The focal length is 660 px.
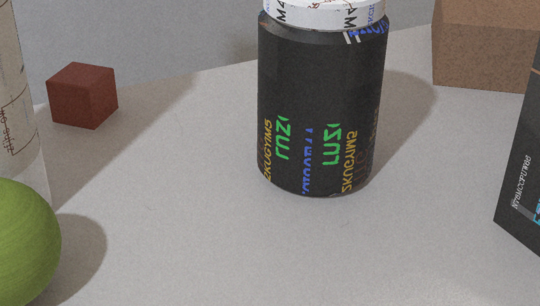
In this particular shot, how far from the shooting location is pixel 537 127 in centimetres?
33.7

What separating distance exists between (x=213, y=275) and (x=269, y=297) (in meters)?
0.033

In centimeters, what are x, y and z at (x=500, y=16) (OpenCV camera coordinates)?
(17.9, -10.5, 51.1)

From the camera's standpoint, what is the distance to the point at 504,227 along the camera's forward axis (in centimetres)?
37.7

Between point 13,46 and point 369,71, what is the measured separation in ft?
0.605

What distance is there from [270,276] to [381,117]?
0.187m

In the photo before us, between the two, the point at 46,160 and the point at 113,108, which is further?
the point at 113,108

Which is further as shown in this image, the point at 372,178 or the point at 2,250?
the point at 372,178

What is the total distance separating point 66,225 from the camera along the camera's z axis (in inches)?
14.78

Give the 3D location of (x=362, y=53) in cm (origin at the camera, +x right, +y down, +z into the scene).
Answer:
(4.9, -5.3, 35.0)

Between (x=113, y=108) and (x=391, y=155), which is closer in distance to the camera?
(x=391, y=155)

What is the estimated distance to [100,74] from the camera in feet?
1.513

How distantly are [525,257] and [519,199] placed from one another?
3.2 centimetres

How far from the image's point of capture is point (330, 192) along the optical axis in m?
0.393

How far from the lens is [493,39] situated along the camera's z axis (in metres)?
0.501

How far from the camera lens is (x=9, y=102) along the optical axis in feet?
1.079

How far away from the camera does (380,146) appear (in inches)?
17.77
